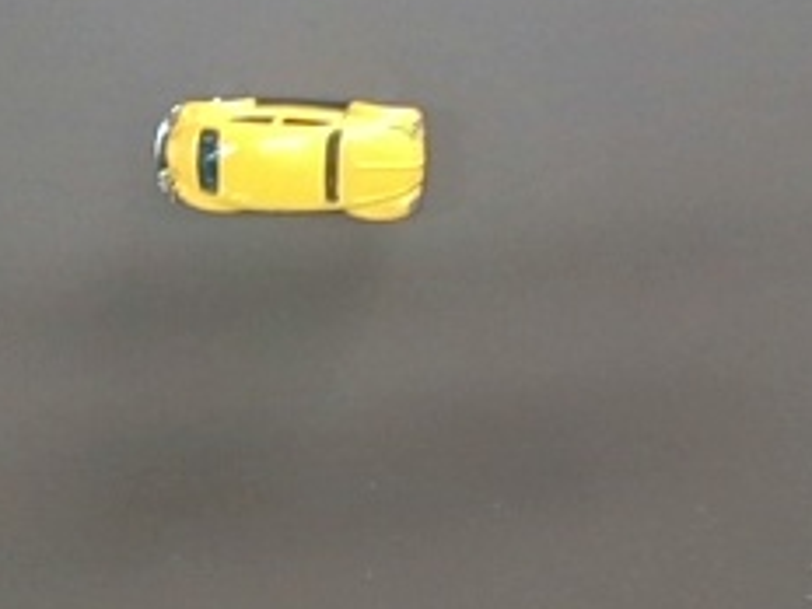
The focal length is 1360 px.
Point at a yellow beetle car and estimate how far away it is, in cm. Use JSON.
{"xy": [292, 159], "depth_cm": 53.9}
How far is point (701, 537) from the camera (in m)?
0.611
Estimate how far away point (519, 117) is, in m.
0.570
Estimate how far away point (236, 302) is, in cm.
58.7
